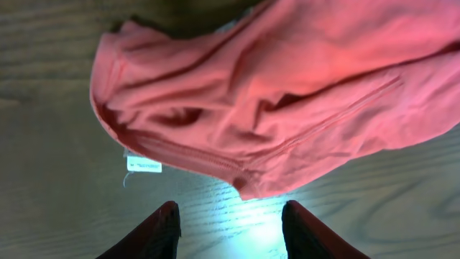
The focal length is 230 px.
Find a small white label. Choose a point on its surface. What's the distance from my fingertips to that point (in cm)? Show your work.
Where the fingertips would meet: at (229, 212), depth ≈ 9.5 cm
Small white label: at (139, 164), depth ≈ 22.5 cm
Ahead = object depth - fingertip depth = 22.5 - 9.5 = 13.0 cm
Right of the fingertips ≈ -8.8 cm
Down from the fingertips ≈ 0.0 cm
Distance = √(ahead² + right² + down²) = √(13.0² + (-8.8)² + 0.0²) = 15.7 cm
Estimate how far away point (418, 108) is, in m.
0.21
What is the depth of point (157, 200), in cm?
23.4
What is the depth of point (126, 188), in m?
0.23
